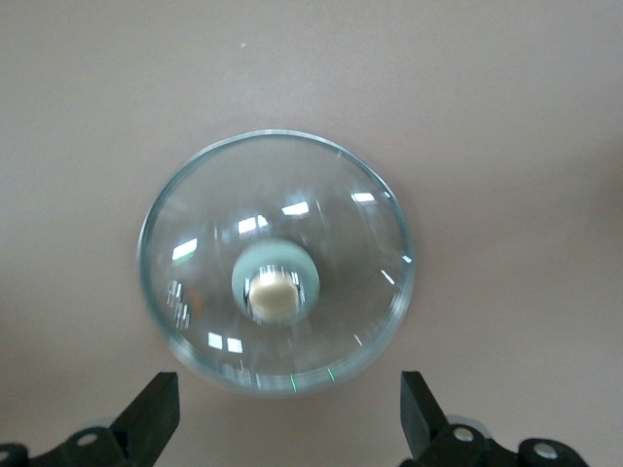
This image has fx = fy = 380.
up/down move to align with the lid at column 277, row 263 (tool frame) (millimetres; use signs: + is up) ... 27
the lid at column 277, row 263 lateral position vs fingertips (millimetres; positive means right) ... -21
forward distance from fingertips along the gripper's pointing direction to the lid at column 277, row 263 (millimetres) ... 156
